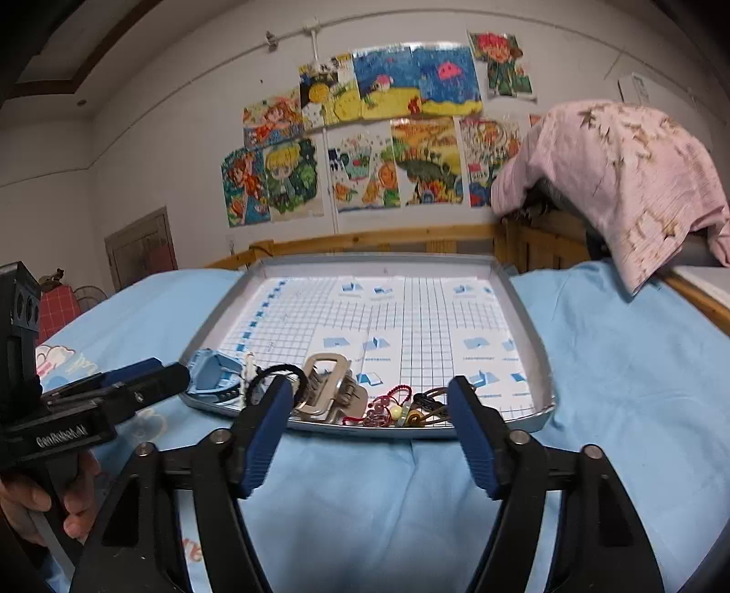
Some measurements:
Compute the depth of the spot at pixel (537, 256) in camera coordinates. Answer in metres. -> 0.809m.
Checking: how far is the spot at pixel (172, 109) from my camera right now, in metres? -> 1.012m.
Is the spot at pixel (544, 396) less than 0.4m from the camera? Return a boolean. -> True
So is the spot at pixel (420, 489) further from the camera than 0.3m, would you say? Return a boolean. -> False
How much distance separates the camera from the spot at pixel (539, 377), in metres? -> 0.206m.
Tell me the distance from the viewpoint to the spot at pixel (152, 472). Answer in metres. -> 0.051m.
